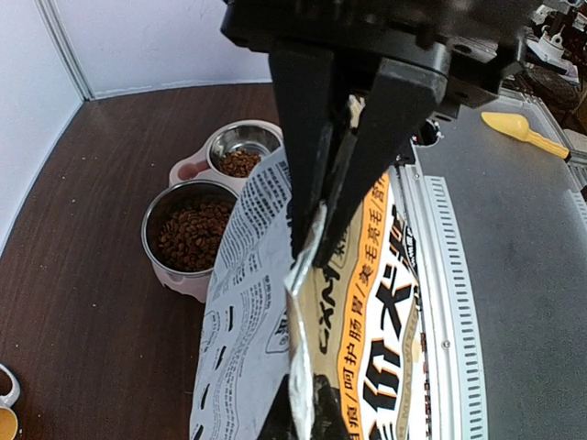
does the spot at (407, 415) exceed 3in in distance from the camera
Reply YES or NO.
Answer:
YES
Is the spot at (528, 88) nearer to the camera than the spot at (448, 137), or the other way round?
Answer:
the spot at (448, 137)
Quick sanity check: the spot at (280, 79) more than 7.7in out from the camera? Reply YES or NO.
Answer:
NO
Guess how far the spot at (473, 263) is from the lens. In inches, please.
Answer:
approx. 16.1in
Depth estimate for the spot at (274, 391), please. In inches, please.
Answer:
approx. 4.6in
How far is the spot at (254, 304) from me, looking through this camera (inches)?
Answer:
approx. 6.8in
